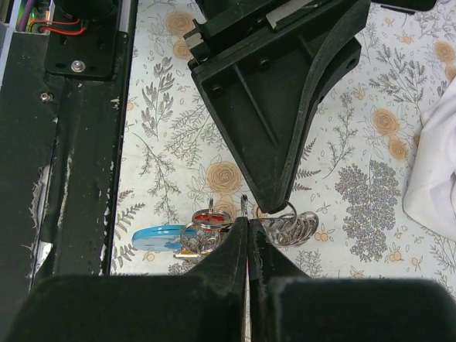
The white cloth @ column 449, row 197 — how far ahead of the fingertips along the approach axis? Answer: Looks like 16.0 centimeters.
